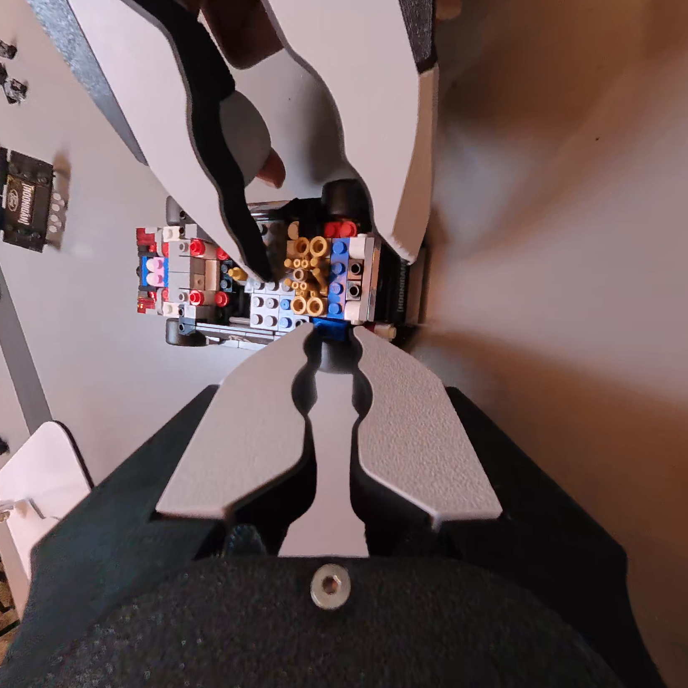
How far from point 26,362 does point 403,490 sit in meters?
0.381

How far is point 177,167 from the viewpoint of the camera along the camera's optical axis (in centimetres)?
11.2

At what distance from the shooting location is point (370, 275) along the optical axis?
0.133 m

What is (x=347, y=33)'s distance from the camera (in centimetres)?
7.8

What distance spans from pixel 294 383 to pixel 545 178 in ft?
0.391

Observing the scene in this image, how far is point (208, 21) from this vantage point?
4.80 inches

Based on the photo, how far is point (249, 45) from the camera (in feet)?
0.423

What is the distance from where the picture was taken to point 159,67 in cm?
9.3

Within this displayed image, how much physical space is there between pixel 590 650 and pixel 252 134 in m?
0.172

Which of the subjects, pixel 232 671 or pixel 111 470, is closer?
pixel 232 671

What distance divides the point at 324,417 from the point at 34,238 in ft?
0.866

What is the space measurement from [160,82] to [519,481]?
13.6cm

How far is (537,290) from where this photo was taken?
13.1 cm

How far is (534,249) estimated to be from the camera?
0.131m

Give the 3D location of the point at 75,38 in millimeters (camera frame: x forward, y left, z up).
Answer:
(94, 73, 83)

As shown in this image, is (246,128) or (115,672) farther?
(246,128)

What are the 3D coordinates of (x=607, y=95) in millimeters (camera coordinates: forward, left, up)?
(119, -90, 84)

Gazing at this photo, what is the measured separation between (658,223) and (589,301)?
3.0cm

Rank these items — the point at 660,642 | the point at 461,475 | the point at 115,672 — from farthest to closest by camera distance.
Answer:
the point at 660,642, the point at 461,475, the point at 115,672

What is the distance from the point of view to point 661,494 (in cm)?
11.9

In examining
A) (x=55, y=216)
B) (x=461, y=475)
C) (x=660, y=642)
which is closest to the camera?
(x=461, y=475)

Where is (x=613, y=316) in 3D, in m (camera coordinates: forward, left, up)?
(0.122, -0.096, 0.009)

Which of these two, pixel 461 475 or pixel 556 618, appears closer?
pixel 556 618
